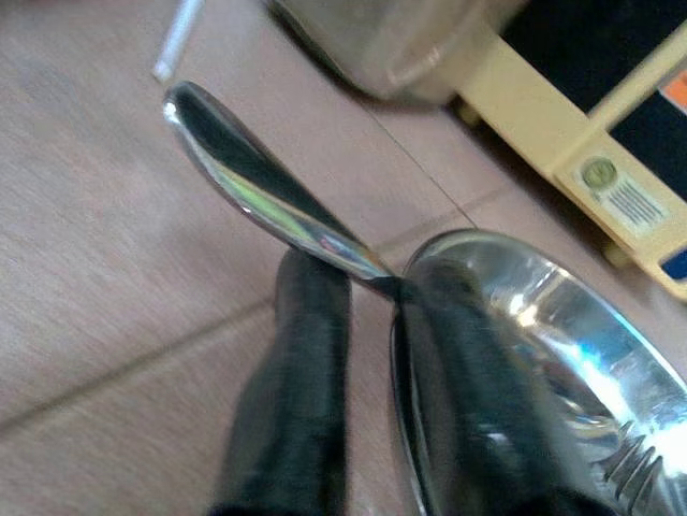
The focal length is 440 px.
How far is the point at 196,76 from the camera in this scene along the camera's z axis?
0.177 meters

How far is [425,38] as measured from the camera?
0.226 m

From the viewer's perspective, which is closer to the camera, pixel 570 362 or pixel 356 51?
pixel 570 362

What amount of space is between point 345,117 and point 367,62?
3.3cm

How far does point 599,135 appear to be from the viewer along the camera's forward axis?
0.271 m

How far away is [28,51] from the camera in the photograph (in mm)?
137

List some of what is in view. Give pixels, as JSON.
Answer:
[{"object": "steel spoon", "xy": [269, 205]}]

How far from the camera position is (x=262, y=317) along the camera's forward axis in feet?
0.415

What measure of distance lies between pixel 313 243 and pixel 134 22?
0.146 metres

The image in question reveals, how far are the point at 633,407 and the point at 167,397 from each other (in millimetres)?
194

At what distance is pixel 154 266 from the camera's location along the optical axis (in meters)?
0.118

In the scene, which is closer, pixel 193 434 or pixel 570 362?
pixel 193 434

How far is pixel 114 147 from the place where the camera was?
134 millimetres

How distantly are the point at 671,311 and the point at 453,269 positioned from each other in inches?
13.10

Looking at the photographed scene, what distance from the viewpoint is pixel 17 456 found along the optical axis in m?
0.081

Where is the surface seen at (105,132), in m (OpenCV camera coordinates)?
(-0.077, -0.039, 0.135)

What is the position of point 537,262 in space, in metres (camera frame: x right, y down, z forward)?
(0.084, 0.002, 0.191)

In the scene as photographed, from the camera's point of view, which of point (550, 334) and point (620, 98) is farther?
point (620, 98)
